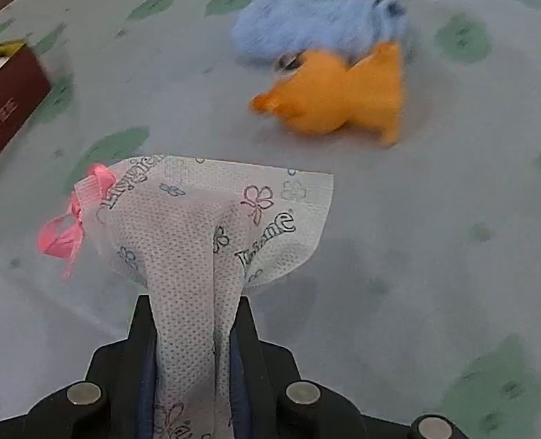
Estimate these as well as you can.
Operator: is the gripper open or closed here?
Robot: it's mostly closed, pinching the white printed material between its fingers.
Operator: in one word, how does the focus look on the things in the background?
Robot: blurry
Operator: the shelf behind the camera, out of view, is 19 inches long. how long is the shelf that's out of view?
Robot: the shelf is 19 inches long.
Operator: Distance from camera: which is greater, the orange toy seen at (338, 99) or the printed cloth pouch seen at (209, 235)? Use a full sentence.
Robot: Checking the orange toy seen at (338, 99) against the printed cloth pouch seen at (209, 235), the farther from the camera turns out to be the orange toy.
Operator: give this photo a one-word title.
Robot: grasp
